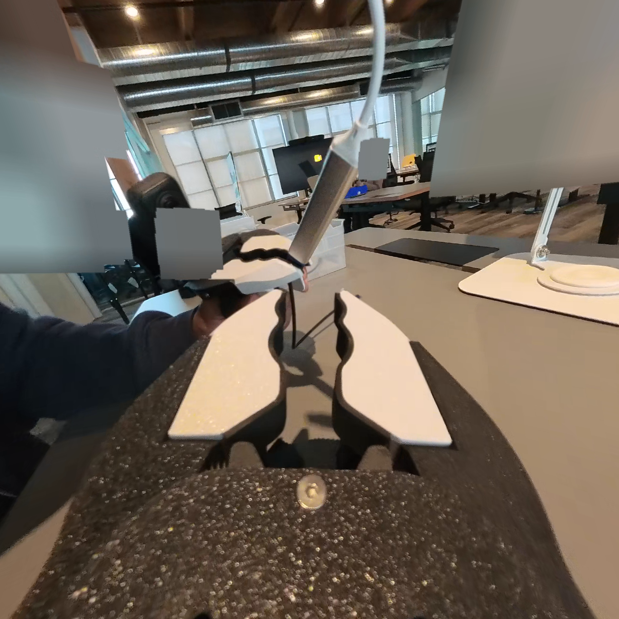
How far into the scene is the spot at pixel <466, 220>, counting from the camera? 3743mm
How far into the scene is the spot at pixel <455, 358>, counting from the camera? 250mm
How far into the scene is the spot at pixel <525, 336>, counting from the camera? 254mm
